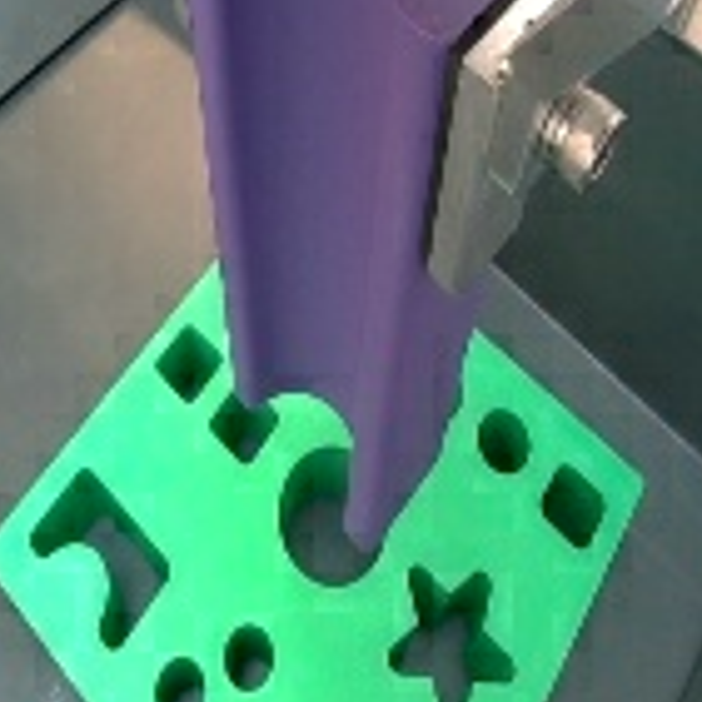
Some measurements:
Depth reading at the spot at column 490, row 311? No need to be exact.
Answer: about 48 centimetres
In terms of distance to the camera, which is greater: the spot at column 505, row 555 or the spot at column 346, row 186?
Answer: the spot at column 505, row 555
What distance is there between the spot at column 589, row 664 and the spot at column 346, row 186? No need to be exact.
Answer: about 31 centimetres
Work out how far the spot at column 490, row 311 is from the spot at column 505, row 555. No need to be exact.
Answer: about 14 centimetres
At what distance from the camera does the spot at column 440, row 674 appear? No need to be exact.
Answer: about 40 centimetres
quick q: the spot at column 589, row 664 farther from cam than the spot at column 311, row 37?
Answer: yes
